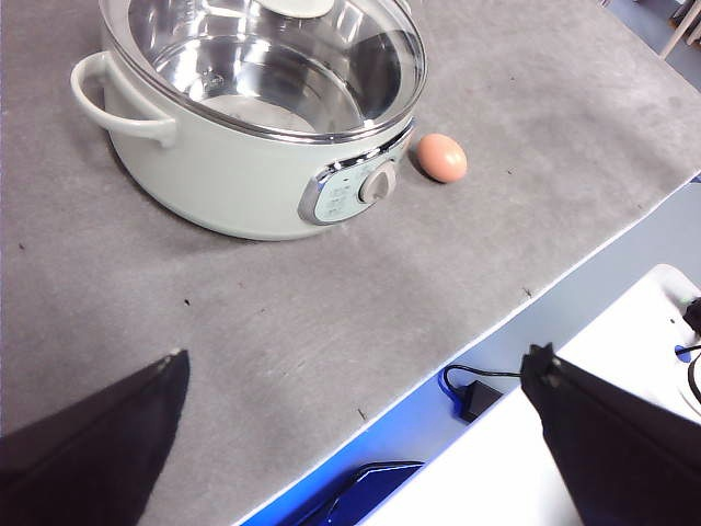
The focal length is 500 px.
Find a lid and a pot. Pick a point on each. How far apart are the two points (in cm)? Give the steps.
Lid: pixel (274, 56), depth ≈ 47.3 cm
Pot: pixel (219, 163), depth ≈ 33.4 cm
Offset across the image ≈ 13.0 cm
Depth offset = 47.3 - 33.4 = 13.9 cm
Distance = sqrt(offset across the image^2 + depth offset^2) = sqrt(13.0^2 + 13.9^2) = 19.0 cm
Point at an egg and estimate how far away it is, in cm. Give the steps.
Position in the image: (441, 157)
Edge pixels: (415, 145), (467, 171)
Size in pixels = sqrt((467 - 415)^2 + (171 - 145)^2) = 58 px
True size ≈ 6.3 cm
Depth = focal length * true size / size in pixels = 500 * 6.3 / 58 = 54.3 cm
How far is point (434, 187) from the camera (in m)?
0.54
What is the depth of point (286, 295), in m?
0.42
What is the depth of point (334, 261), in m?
0.45
